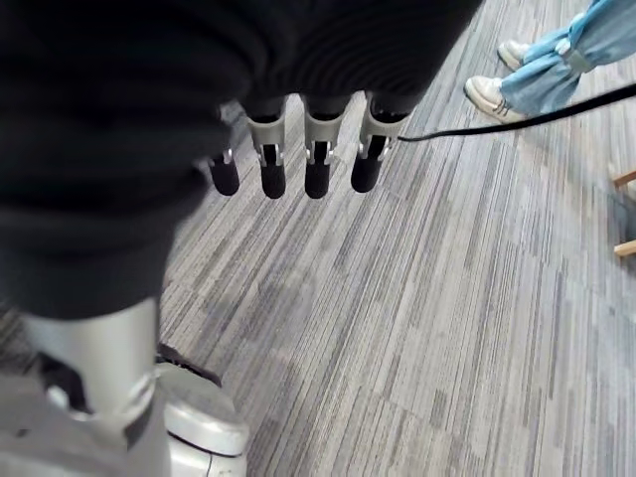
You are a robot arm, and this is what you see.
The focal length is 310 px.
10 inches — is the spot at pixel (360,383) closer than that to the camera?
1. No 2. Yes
1. No
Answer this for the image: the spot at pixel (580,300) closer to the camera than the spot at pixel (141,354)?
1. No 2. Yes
1. No
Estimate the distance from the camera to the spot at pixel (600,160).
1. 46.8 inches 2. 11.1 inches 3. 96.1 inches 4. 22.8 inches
1. 46.8 inches
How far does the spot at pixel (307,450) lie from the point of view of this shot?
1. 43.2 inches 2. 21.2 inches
2. 21.2 inches
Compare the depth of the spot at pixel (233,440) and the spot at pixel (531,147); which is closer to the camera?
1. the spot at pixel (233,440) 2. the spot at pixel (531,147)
1. the spot at pixel (233,440)
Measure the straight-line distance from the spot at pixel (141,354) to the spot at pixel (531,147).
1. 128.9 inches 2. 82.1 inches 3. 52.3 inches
3. 52.3 inches
